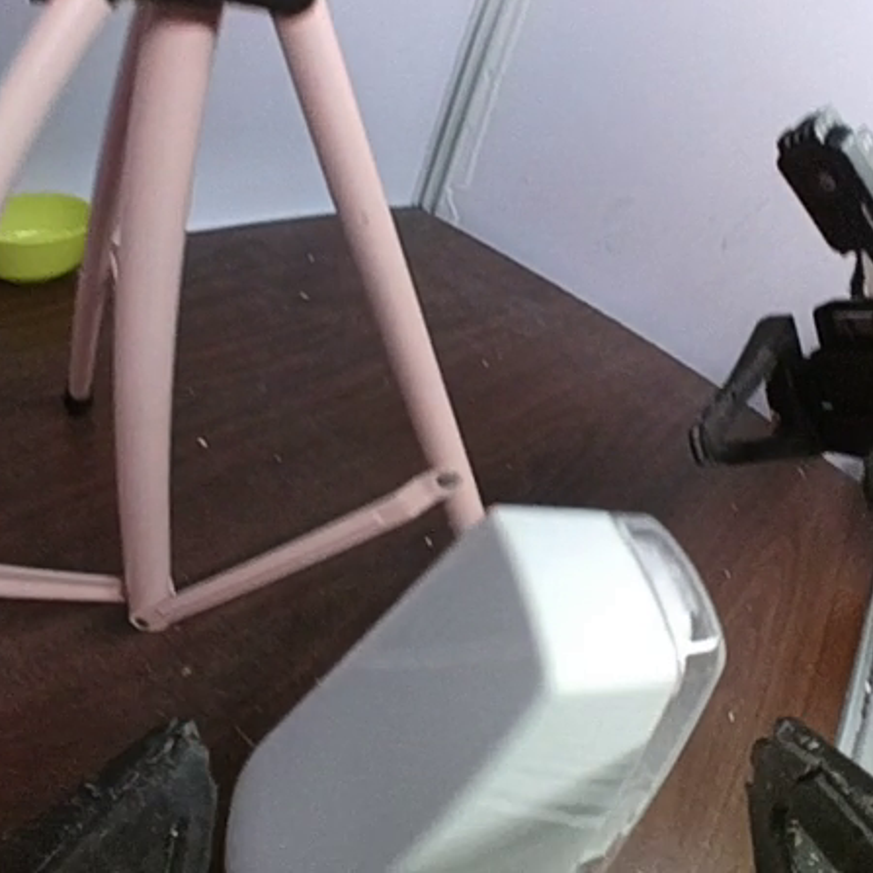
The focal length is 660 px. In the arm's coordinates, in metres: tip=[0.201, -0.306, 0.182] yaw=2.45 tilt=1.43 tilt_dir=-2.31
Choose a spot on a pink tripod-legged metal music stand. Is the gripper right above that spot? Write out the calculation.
Pink tripod-legged metal music stand: at (143, 178)
Where the gripper would land: (483, 764)
Gap right in the picture ~ -0.103 m
Gap up in the picture ~ 0.102 m
Picture right, in the arm's axes = (cos(yaw), sin(yaw)) = (cos(2.45), sin(2.45)) = (-0.770, 0.638)
Picture up, in the arm's axes = (-sin(yaw), cos(yaw)) = (-0.638, -0.770)
Move = gap right * picture right + gap up * picture up = -0.103 * (-0.770, 0.638) + 0.102 * (-0.638, -0.770) = (0.014, -0.144) m
Goal = tip + move = (0.201, -0.306) + (0.014, -0.144) = (0.215, -0.450) m
Length of the move = sqrt(0.014**2 + (-0.144)**2) = 0.145 m
Lined up (within 0.02 m)? 0.145 >= 0.02, so no
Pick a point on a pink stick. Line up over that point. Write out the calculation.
Pink stick: at (71, 22)
Where the gripper would land: (483, 764)
Gap right in the picture ~ -0.111 m
Gap up in the picture ~ 0.073 m
Picture right, in the arm's axes = (cos(yaw), sin(yaw)) = (cos(2.45), sin(2.45)) = (-0.770, 0.638)
Picture up, in the arm's axes = (-sin(yaw), cos(yaw)) = (-0.638, -0.770)
Move = gap right * picture right + gap up * picture up = -0.111 * (-0.770, 0.638) + 0.073 * (-0.638, -0.770) = (0.039, -0.127) m
Goal = tip + move = (0.201, -0.306) + (0.039, -0.127) = (0.240, -0.433) m
Length of the move = sqrt(0.039**2 + (-0.127)**2) = 0.133 m
Lined up before the move (within 0.02 m)? 0.133 >= 0.02, so no
